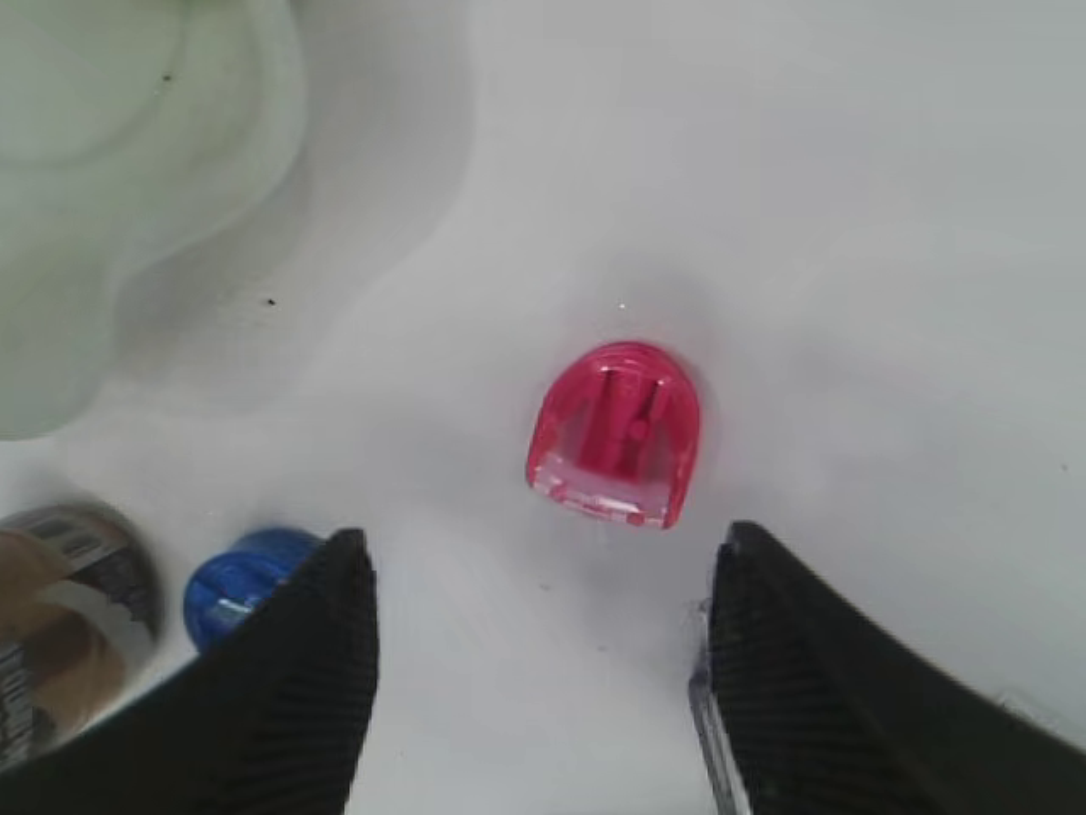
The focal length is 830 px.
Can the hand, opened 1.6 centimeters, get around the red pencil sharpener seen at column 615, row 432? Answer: nope
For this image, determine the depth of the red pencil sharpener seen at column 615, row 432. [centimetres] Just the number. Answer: 18
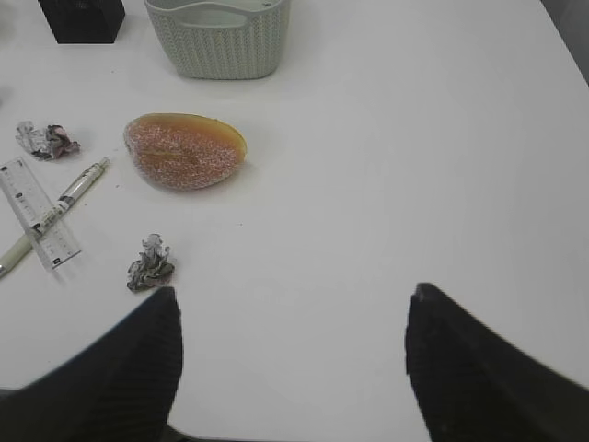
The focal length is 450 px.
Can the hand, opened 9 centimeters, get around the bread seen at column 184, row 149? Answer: yep
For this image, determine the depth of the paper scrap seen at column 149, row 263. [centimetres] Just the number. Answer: 36
